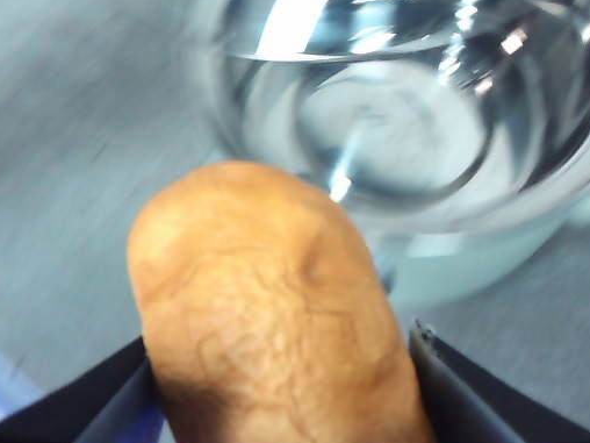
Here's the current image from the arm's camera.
Input: distance from pixel <393, 61> to pixel <337, 258> in centimetres? Roughly is fine. Leave out the unit.
Output: 31
Input: Locate the wrinkled orange-brown potato with one point.
Output: <281, 365>
